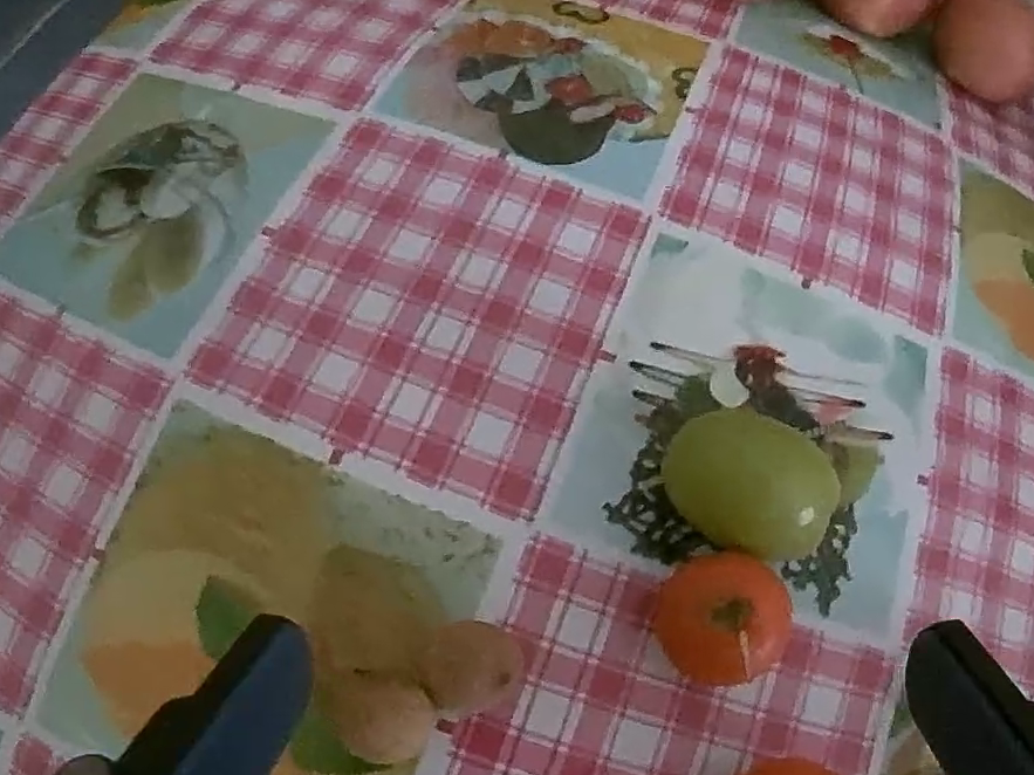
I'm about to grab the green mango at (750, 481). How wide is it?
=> 2.0 in.
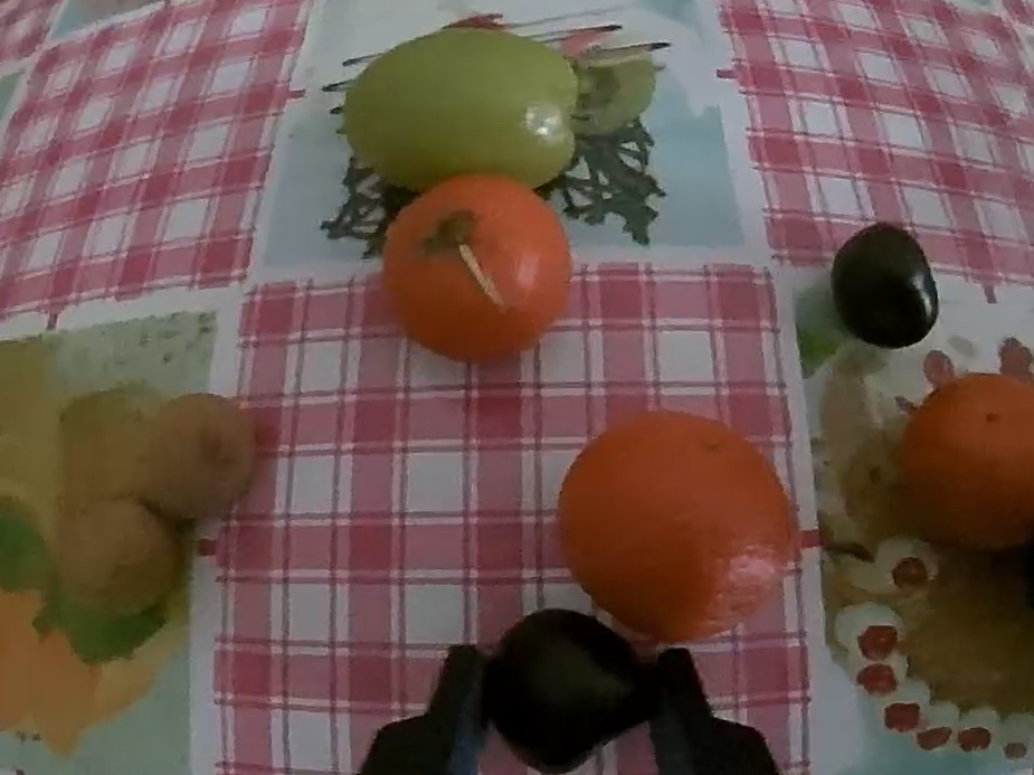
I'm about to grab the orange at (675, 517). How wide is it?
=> 1.5 in.
